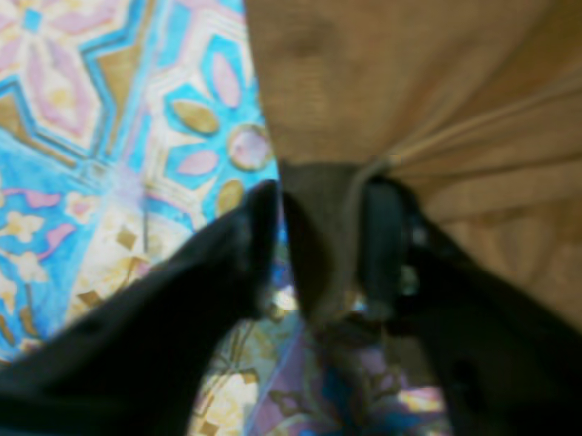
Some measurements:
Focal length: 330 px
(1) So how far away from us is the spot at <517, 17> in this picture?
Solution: 10.1 cm
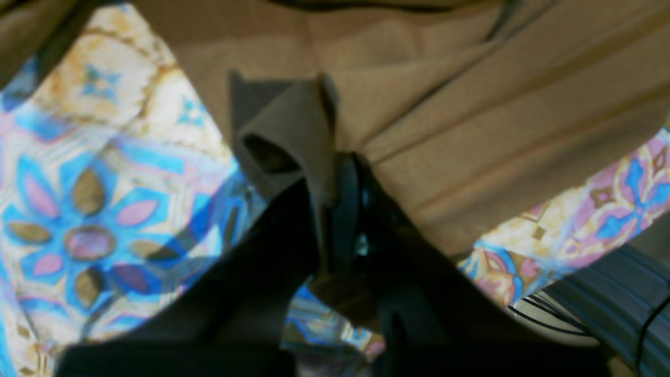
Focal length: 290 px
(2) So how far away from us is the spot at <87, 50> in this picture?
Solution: 9.5 cm
